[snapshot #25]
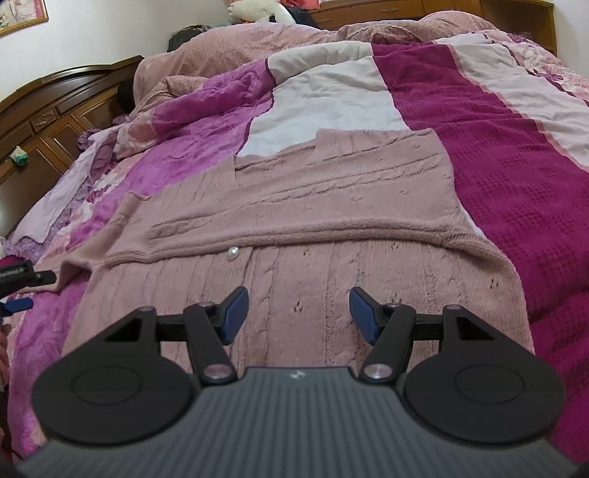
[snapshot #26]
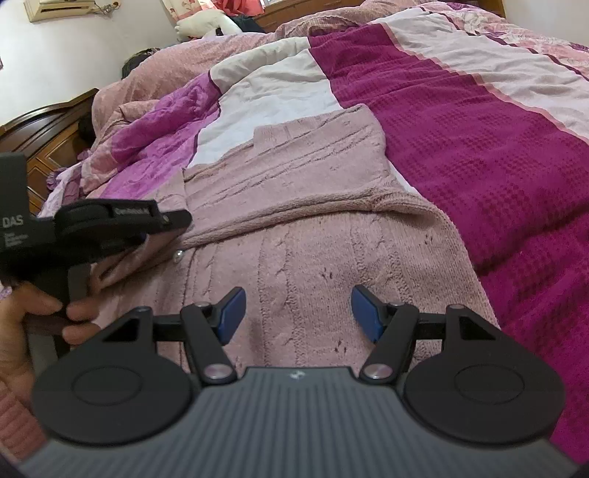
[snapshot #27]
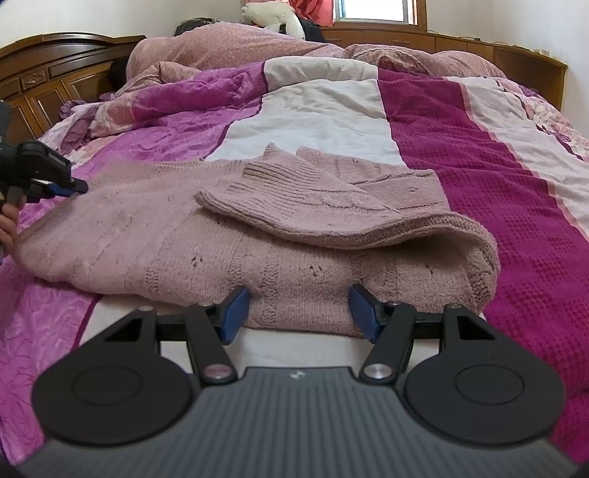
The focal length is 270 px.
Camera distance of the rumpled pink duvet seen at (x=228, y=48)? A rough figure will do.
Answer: 0.91 m.
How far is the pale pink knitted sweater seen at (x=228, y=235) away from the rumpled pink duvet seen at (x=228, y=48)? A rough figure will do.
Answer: 1.05 m.
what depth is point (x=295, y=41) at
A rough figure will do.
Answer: 1.01 m.
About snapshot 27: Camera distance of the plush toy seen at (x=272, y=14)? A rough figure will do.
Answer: 1.79 m.
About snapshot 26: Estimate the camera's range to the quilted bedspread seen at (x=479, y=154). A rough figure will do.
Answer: 0.19 m.
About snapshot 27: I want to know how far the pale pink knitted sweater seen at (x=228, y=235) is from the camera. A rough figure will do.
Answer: 0.19 m.
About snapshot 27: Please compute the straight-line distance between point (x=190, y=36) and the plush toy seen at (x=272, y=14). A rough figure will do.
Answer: 1.34 m.
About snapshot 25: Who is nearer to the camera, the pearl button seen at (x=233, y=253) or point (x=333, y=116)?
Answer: The pearl button seen at (x=233, y=253).
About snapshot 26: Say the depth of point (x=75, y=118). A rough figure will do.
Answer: 1.30 m.
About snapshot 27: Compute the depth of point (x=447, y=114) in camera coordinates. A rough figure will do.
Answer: 0.44 m.
